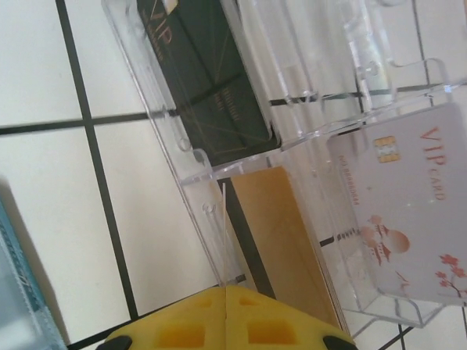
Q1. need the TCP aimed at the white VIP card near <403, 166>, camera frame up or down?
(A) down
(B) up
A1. (B) up

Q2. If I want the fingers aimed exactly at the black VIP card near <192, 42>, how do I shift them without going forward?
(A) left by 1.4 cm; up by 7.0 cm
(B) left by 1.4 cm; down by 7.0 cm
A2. (A) left by 1.4 cm; up by 7.0 cm

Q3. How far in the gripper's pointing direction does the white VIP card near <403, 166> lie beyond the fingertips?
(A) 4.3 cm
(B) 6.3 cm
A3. (B) 6.3 cm

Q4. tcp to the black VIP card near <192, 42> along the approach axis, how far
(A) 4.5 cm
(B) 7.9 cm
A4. (B) 7.9 cm

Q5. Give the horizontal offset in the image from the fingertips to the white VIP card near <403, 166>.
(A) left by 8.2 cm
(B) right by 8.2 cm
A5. (B) right by 8.2 cm

